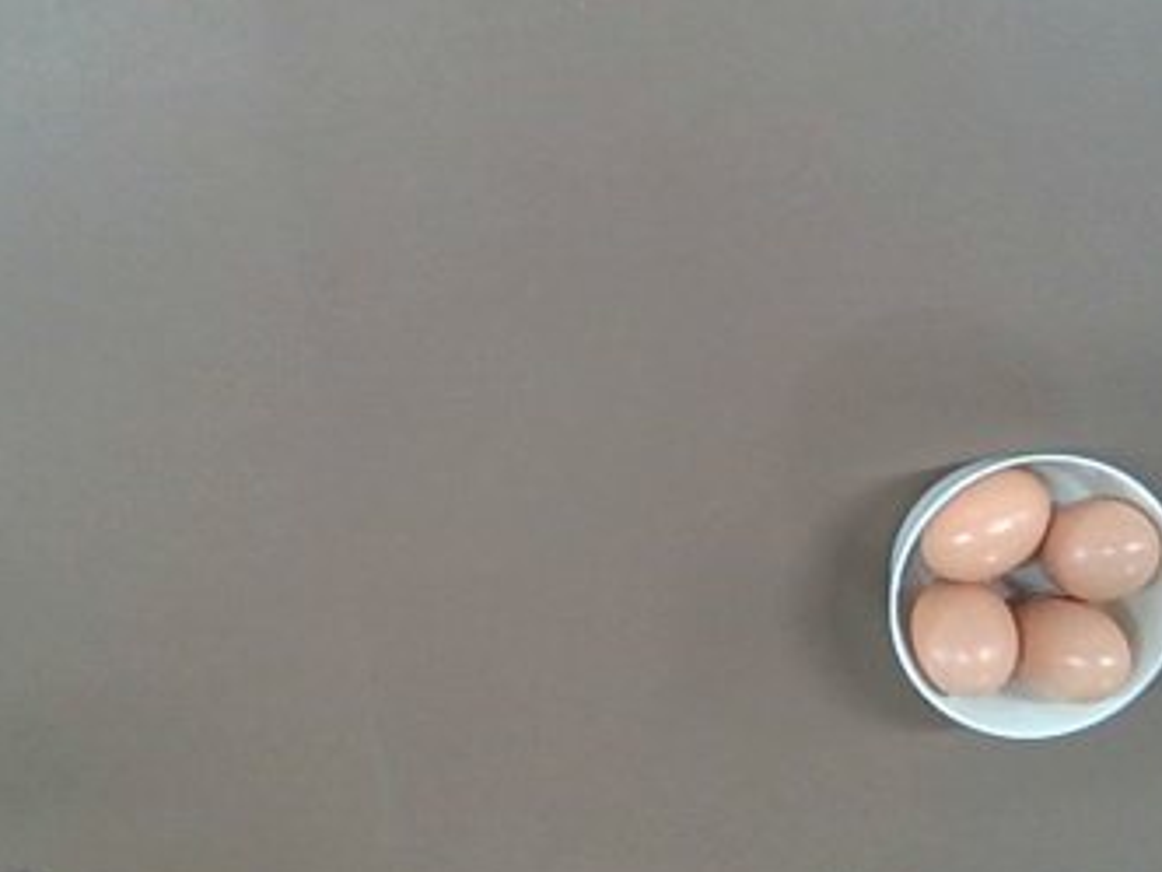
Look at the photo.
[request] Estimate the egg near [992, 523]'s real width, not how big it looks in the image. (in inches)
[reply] roughly 1.4 inches
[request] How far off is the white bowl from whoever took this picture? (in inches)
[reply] roughly 21.3 inches
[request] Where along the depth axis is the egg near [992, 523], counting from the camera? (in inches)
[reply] roughly 20.9 inches
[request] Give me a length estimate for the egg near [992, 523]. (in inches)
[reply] roughly 2.1 inches
